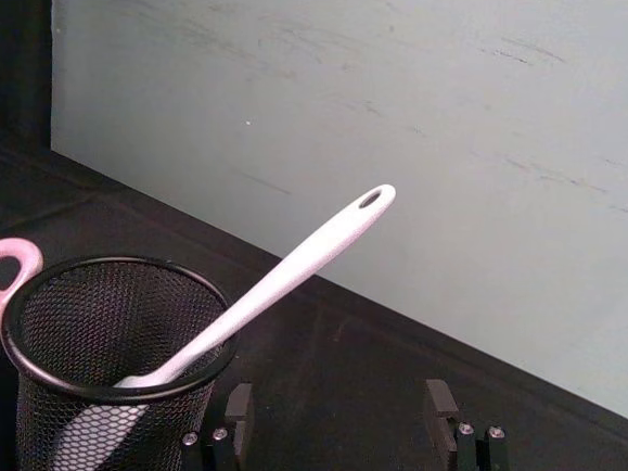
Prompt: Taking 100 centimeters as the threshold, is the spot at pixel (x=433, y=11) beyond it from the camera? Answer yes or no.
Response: No

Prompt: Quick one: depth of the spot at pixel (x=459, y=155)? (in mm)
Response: Approx. 655 millimeters

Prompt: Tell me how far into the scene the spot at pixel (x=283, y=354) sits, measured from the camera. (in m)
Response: Approx. 0.338 meters

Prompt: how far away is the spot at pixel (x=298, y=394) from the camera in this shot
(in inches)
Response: Approx. 12.2 inches

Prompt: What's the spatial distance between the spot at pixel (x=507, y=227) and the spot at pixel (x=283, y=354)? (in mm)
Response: Approx. 479 millimeters

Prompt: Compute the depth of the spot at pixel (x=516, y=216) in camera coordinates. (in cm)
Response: Approx. 66.1 centimeters

